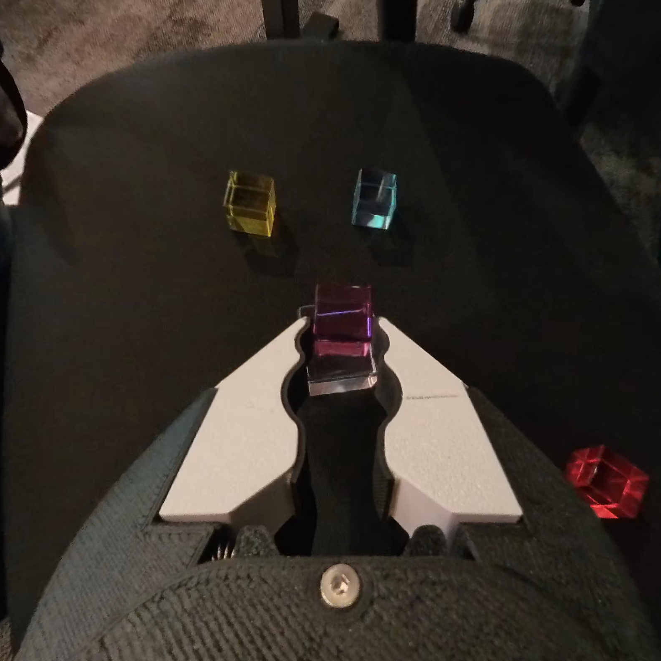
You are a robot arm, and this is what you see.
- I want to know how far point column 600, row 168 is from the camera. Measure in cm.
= 87.4
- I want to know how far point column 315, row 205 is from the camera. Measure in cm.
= 23.5
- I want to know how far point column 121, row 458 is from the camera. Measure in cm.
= 17.6
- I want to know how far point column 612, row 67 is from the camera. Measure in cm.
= 28.5
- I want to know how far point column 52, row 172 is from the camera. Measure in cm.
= 24.4
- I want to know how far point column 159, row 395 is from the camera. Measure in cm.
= 18.8
